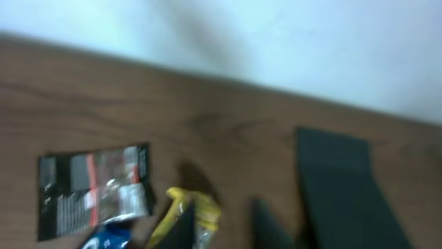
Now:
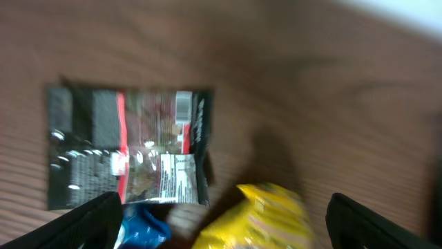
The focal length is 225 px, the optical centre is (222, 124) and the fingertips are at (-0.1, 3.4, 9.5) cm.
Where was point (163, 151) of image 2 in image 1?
[121, 184]
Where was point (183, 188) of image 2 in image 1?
[137, 206]
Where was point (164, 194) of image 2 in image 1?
[124, 212]
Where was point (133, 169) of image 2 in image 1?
[101, 201]
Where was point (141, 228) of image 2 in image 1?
[111, 236]
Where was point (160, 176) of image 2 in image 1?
[120, 201]
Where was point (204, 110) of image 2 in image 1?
[146, 155]
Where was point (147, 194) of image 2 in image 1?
[112, 216]
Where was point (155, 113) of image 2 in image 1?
[112, 163]
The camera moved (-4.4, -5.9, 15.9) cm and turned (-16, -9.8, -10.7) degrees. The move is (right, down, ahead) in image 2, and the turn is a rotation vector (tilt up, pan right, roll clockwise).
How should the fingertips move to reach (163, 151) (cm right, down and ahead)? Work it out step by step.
Same point in image 1: (121, 184)
Lens distortion: small
Corrected for the turn = (121, 184) rotated by (16, 9.8, 10.7) degrees = (163, 104)
Disparity in y = 104 - 151 = -47 px
Pixels from centre = 104 - 124 = -20 px
Depth = (focal length * move down - pixels from centre * move ahead) / disparity = (225 * (-5.9) - (-20) * 15.9) / (-47) = (-1327.5 - (-318)) / (-47) = -1009.5 / (-47) = 21.5 cm
Right of the camera = (x - centre x) * depth / focal length = (163 - 222) * 21.5 / 225 = -5.6 cm
Down from the camera = (y - centre y) * depth / focal length = (151 - 124) * 21.5 / 225 = 2.6 cm
From the fingertips = (right, down, depth) - fingertips = (-5.6, 2.6, 21.5) - (-0.1, 3.4, 9.5) = (-5.5, -0.8, 12.0) cm
Between the fingers? no
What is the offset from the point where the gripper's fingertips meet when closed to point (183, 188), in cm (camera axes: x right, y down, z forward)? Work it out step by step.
Same point in image 1: (137, 206)
Lens distortion: small
Corrected for the turn = (137, 206) rotated by (16, 9.8, 10.7) degrees = (175, 126)
Disparity in y = 126 - 188 = -62 px
Pixels from centre = 126 - 124 = 2 px
Depth = (focal length * move down - pixels from centre * move ahead) / disparity = (225 * (-5.9) - 2 * 15.9) / (-62) = (-1327.5 - 31.8) / (-62) = -1359.3 / (-62) = 21.9 cm
Right of the camera = (x - centre x) * depth / focal length = (183 - 222) * 21.9 / 225 = -3.8 cm
Down from the camera = (y - centre y) * depth / focal length = (188 - 124) * 21.9 / 225 = 6.2 cm
From the fingertips = (right, down, depth) - fingertips = (-3.8, 6.2, 21.9) - (-0.1, 3.4, 9.5) = (-3.7, 2.8, 12.4) cm
Between the fingers? no
